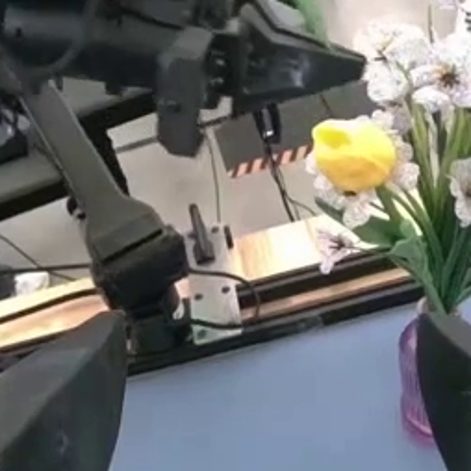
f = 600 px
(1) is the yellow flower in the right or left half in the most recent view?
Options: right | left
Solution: right
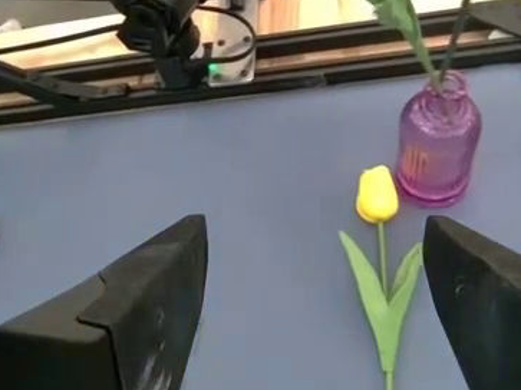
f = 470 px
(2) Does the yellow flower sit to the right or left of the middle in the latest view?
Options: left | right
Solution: right
